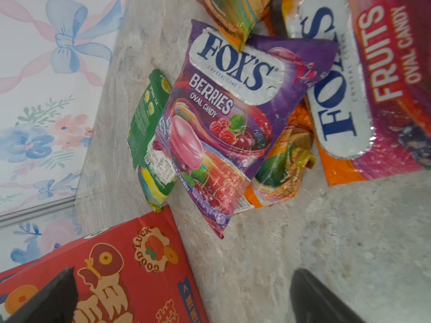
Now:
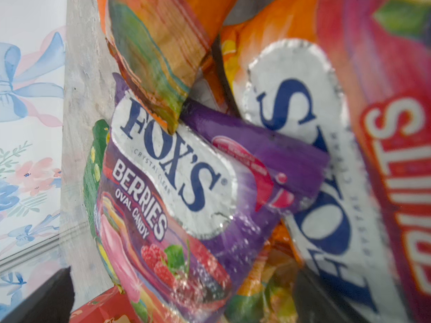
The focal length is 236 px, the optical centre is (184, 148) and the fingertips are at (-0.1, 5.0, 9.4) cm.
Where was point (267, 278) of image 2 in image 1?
[291, 141]
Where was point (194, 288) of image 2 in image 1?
[247, 140]
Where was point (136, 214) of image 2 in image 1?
[206, 106]
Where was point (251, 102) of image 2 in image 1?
[296, 26]
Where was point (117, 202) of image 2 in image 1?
[191, 101]
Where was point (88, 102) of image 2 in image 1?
[144, 57]
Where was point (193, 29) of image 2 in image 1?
out of view
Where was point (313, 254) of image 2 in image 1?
[321, 114]
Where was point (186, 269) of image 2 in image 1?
[244, 128]
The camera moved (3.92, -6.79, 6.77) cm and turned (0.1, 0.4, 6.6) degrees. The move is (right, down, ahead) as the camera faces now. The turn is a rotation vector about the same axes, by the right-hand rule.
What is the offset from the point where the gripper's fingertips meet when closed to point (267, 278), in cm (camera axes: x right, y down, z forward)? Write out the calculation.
Same point in image 1: (291, 141)
Lens distortion: small
Corrected for the turn = (291, 141) rotated by (-0.1, -0.4, -6.6) degrees = (288, 129)
Parallax in y = 129 - 278 = -149 px
Pixels from centre = 129 - 148 = -19 px
Depth = (focal length × move down - pixels from centre × move ahead) / parallax = (236 × (-6.79) - (-19) × 6.77) / (-149) = (-1602.44 - (-128.63)) / (-149) = -1473.81 / (-149) = 9.9 cm
Right of the camera ≈ 3.5 cm
Down from the camera ≈ 5.1 cm
Offset = (right, down, depth) - fingertips = (3.5, 5.1, 9.9) - (-0.1, 5.0, 9.4) = (3.6, 0.1, 0.5) cm
If I closed now, would that point be between the fingertips? maybe
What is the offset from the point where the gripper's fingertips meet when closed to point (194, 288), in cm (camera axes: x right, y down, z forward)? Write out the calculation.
Same point in image 1: (247, 140)
Lens distortion: small
Corrected for the turn = (247, 140) rotated by (-0.1, -0.4, -6.6) degrees = (244, 133)
Parallax in y = 133 - 288 = -155 px
Pixels from centre = 133 - 148 = -15 px
Depth = (focal length × move down - pixels from centre × move ahead) / parallax = (236 × (-6.79) - (-15) × 6.77) / (-155) = (-1602.44 - (-101.55)) / (-155) = -1500.89 / (-155) = 9.7 cm
Right of the camera ≈ 0.4 cm
Down from the camera ≈ 5.4 cm
Offset = (right, down, depth) - fingertips = (0.4, 5.4, 9.7) - (-0.1, 5.0, 9.4) = (0.5, 0.4, 0.3) cm
If I closed now, would that point be between the fingertips? yes
